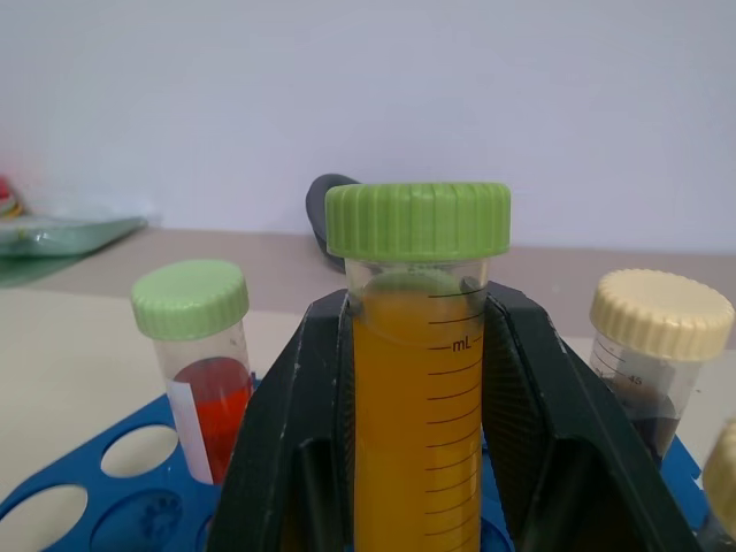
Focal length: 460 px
Measured from the camera, the yellow-orange tube near <416, 378> is 78 mm away.
Given the point at <317, 338> and the point at <169, 366>, the farther one from the lens is the point at <169, 366>.
Relative to the camera, the point at <94, 493> sits at a depth of 149 mm.
The distance between the lens and the point at <173, 459> is 162 mm.
Relative to the camera, the point at <375, 188> sits at a depth of 75 mm.
